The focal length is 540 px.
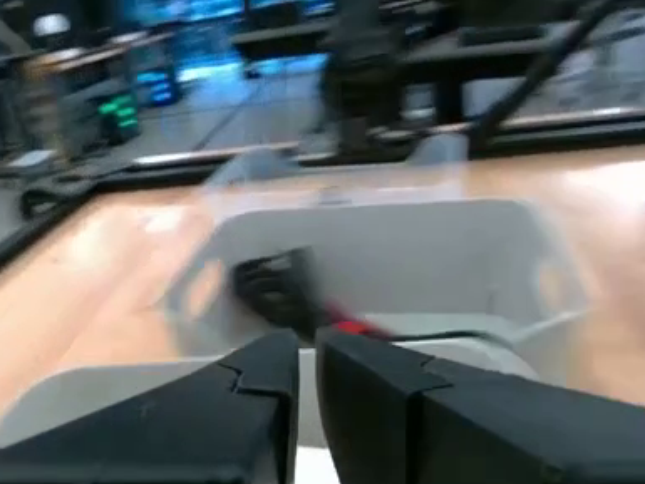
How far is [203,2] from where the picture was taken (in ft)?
13.610

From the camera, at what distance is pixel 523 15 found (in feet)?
1.077

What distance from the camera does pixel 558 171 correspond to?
0.595 meters

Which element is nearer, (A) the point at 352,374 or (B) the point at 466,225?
(A) the point at 352,374

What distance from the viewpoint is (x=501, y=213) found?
34.7 centimetres

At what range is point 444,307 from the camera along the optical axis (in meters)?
0.386

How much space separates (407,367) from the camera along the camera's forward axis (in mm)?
79

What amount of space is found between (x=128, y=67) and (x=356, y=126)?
389.2 centimetres

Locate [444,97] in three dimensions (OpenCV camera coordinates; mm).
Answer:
(233, -279, 1099)

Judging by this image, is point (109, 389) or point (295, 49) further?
point (295, 49)

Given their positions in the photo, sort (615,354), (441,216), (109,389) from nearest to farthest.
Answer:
1. (109,389)
2. (615,354)
3. (441,216)

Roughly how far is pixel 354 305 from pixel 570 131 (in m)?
0.400

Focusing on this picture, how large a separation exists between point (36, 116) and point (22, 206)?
3.205m

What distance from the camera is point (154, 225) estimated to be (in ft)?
1.974

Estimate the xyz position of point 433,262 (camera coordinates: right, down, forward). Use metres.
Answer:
(0.073, 0.014, 0.379)

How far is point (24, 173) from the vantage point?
11.100 feet

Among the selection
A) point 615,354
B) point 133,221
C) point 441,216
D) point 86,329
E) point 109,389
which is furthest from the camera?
point 133,221

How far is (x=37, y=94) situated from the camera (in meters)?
3.336

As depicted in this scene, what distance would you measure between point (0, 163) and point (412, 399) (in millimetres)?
4042

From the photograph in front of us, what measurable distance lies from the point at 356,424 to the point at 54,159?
3.810 metres

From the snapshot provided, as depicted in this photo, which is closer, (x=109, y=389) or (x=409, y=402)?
(x=409, y=402)

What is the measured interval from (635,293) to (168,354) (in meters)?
0.315

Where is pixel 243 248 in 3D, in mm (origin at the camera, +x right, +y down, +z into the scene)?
(-59, 5, 397)
